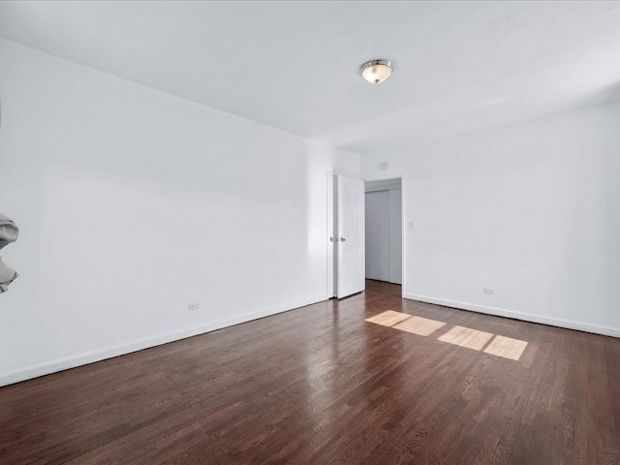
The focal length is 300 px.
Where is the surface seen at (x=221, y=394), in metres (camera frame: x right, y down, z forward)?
(-0.67, 1.23, 2.27)

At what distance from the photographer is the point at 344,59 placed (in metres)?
2.54

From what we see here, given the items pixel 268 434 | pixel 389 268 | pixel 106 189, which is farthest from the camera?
pixel 389 268

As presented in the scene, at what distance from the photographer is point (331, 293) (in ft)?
17.3

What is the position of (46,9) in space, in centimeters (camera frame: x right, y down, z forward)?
(-177, -150, 201)

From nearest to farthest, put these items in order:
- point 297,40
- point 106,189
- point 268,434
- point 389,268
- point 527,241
point 268,434, point 297,40, point 106,189, point 527,241, point 389,268

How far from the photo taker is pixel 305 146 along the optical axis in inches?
190

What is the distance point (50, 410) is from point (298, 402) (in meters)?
1.73

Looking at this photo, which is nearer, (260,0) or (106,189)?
(260,0)

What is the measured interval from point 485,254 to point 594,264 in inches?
45.4

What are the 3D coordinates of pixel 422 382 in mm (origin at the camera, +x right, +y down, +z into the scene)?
(919, 1219, 2428)

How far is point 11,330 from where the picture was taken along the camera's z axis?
240cm

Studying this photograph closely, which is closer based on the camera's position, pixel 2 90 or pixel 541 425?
pixel 541 425

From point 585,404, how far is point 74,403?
3680mm

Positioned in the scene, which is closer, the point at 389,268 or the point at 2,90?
the point at 2,90

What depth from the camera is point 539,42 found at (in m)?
2.28

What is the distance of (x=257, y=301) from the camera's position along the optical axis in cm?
413

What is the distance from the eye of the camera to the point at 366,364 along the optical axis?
2723mm

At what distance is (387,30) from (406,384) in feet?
8.88

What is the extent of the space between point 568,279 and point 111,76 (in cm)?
560

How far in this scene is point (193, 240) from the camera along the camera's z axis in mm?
3471

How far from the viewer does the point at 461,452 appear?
167 cm

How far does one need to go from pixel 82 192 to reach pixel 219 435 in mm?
2399
